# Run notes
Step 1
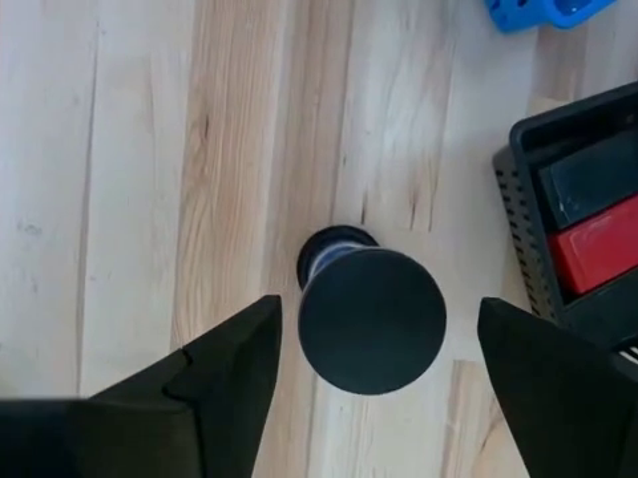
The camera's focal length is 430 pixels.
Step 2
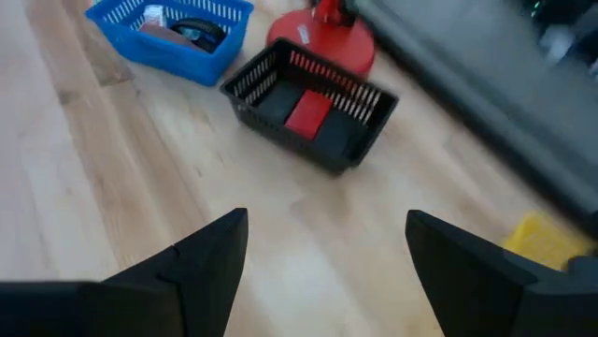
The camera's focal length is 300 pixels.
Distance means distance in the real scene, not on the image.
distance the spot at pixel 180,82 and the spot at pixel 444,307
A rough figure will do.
37 centimeters
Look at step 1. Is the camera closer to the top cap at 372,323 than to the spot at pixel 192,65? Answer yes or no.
Yes
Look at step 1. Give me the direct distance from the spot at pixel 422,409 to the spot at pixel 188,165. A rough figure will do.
18 centimeters
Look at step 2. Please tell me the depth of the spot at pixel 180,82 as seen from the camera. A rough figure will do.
37 centimeters
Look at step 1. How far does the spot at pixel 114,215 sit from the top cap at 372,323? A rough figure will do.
15 centimeters
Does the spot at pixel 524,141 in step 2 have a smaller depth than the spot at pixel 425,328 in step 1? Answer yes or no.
No
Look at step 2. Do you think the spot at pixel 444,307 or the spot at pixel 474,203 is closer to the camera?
The spot at pixel 444,307
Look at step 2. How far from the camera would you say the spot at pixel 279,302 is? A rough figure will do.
25 centimeters
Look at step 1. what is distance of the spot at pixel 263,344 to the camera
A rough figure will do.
9 centimeters
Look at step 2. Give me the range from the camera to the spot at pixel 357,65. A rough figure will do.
39 centimeters
